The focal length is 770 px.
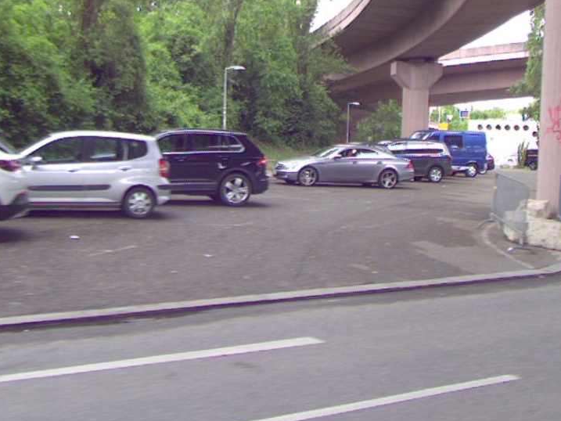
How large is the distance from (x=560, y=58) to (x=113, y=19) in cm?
1511

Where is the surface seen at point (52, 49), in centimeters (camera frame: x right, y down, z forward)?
(-735, -496, 2403)

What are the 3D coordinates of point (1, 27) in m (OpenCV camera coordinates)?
(-8.56, -5.38, 22.79)

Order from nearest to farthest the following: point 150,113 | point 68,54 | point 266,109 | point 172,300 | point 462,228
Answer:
point 172,300 → point 462,228 → point 68,54 → point 150,113 → point 266,109

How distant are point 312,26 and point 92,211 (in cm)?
3644

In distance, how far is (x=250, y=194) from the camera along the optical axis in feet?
61.0

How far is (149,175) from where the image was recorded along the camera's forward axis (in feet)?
45.1

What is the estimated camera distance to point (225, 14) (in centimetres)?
3675

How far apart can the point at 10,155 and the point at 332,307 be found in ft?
17.6

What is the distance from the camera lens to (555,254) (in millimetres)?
12497

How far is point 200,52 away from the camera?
3819cm

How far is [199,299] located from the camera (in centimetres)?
833

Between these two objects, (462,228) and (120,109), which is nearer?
(462,228)

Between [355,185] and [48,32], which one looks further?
[48,32]

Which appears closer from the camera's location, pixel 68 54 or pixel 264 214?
pixel 264 214

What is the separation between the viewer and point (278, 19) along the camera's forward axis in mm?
48168

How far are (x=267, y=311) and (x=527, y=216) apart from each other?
7200mm

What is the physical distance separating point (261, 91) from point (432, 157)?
1290 cm

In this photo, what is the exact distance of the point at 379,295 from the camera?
30.2 ft

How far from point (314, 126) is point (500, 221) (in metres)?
34.3

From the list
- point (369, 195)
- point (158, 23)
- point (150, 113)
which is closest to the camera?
point (369, 195)

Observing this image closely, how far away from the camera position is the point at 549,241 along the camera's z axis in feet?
44.1

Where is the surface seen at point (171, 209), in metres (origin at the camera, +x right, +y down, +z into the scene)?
(-2.11, -0.02, 14.68)
